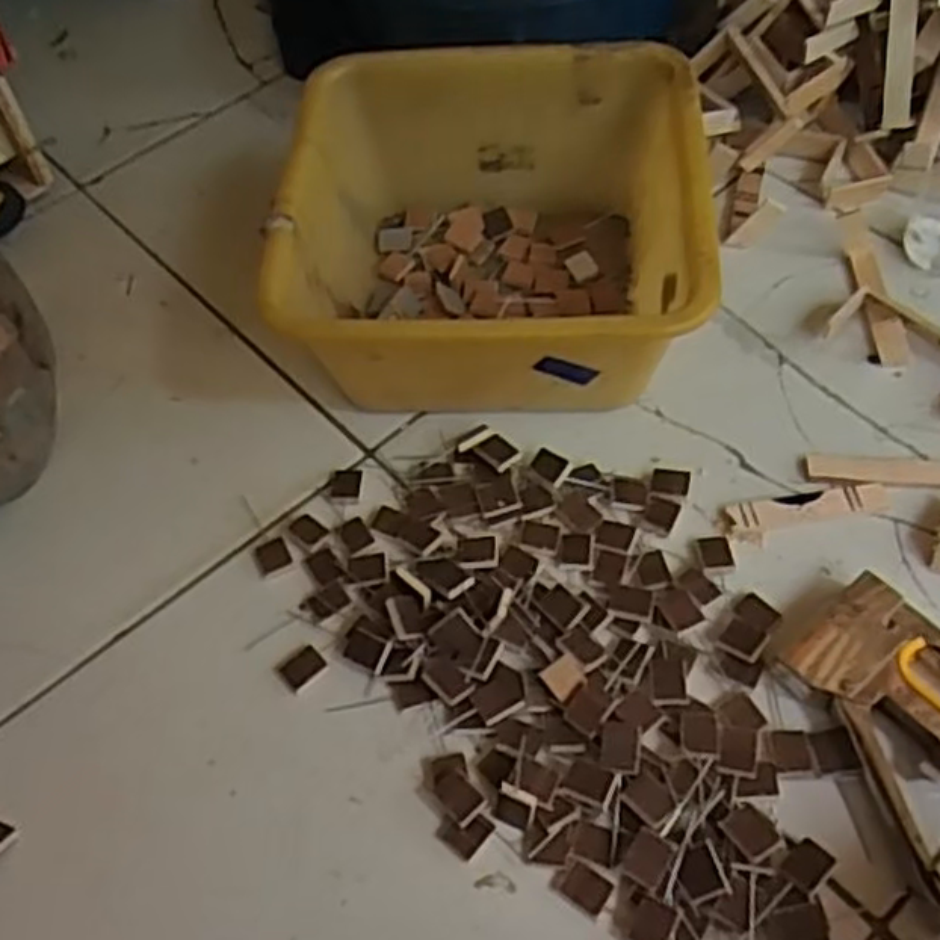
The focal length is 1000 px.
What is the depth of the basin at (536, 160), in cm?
68.5
